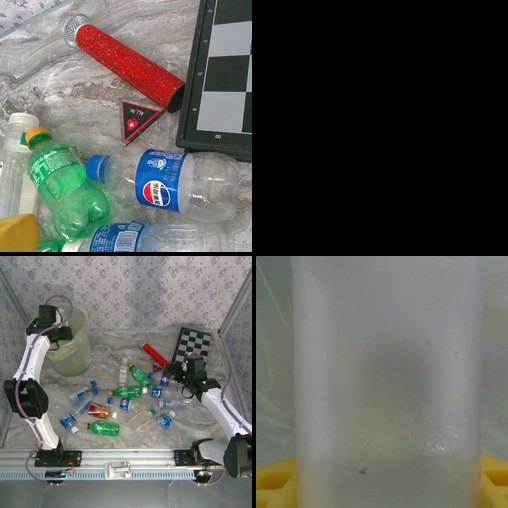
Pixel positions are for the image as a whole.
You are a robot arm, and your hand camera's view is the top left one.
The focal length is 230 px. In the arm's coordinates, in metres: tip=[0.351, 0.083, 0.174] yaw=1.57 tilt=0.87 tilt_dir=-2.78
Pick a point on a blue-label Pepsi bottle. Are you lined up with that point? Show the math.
Blue-label Pepsi bottle: pixel (169, 184)
Where the gripper would land, going straight down: (201, 221)
Gap right in the picture ≈ -0.021 m
Gap up in the picture ≈ 0.030 m
Picture right, in the arm's axes = (cos(yaw), sin(yaw)) = (cos(1.57), sin(1.57)) = (0.001, 1.000)
Picture up, in the arm's axes = (-sin(yaw), cos(yaw)) = (-1.000, 0.001)
Move = gap right × picture right + gap up × picture up = -0.021 × (0.001, 1.000) + 0.030 × (-1.000, 0.001) = (-0.030, -0.021) m
New position = tip + move = (0.351, 0.083) + (-0.030, -0.021) = (0.321, 0.062) m
Distance to move = √((-0.030)² + (-0.021)²) = 0.037 m
Lined up (within 0.02 m)? 0.037 ≥ 0.02, so no
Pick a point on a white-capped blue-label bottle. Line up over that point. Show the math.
White-capped blue-label bottle: pixel (135, 248)
Where the gripper would land, going straight down: (201, 221)
Gap right in the picture ≈ -0.055 m
Gap up in the picture ≈ -0.021 m
Picture right, in the arm's axes = (cos(yaw), sin(yaw)) = (cos(1.57), sin(1.57)) = (0.001, 1.000)
Picture up, in the arm's axes = (-sin(yaw), cos(yaw)) = (-1.000, 0.001)
Move = gap right × picture right + gap up × picture up = -0.055 × (0.001, 1.000) + (-0.021) × (-1.000, 0.001) = (0.021, -0.055) m
New position = tip + move = (0.351, 0.083) + (0.021, -0.055) = (0.372, 0.028) m
Distance to move = √(0.021² + (-0.055)²) = 0.059 m
Lined up to begin with (within 0.02 m)? 0.059 ≥ 0.02, so no
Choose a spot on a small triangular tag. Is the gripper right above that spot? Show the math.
Small triangular tag: pixel (138, 118)
Where the gripper would land, going straight down: (201, 221)
Gap right in the picture ≈ -0.072 m
Gap up in the picture ≈ 0.124 m
Picture right, in the arm's axes = (cos(yaw), sin(yaw)) = (cos(1.57), sin(1.57)) = (0.001, 1.000)
Picture up, in the arm's axes = (-sin(yaw), cos(yaw)) = (-1.000, 0.001)
Move = gap right × picture right + gap up × picture up = -0.072 × (0.001, 1.000) + 0.124 × (-1.000, 0.001) = (-0.124, -0.072) m
New position = tip + move = (0.351, 0.083) + (-0.124, -0.072) = (0.227, 0.011) m
Distance to move = √((-0.124)² + (-0.072)²) = 0.143 m
Lined up (within 0.02 m)? 0.143 ≥ 0.02, so no
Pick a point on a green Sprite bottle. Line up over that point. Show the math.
Green Sprite bottle: pixel (63, 184)
Where the gripper would land, going straight down: (201, 221)
Gap right in the picture ≈ -0.139 m
Gap up in the picture ≈ 0.039 m
Picture right, in the arm's axes = (cos(yaw), sin(yaw)) = (cos(1.57), sin(1.57)) = (0.001, 1.000)
Picture up, in the arm's axes = (-sin(yaw), cos(yaw)) = (-1.000, 0.001)
Move = gap right × picture right + gap up × picture up = -0.139 × (0.001, 1.000) + 0.039 × (-1.000, 0.001) = (-0.039, -0.139) m
New position = tip + move = (0.351, 0.083) + (-0.039, -0.139) = (0.312, -0.056) m
Distance to move = √((-0.039)² + (-0.139)²) = 0.144 m
Lined up to begin with (within 0.02 m)? 0.144 ≥ 0.02, so no
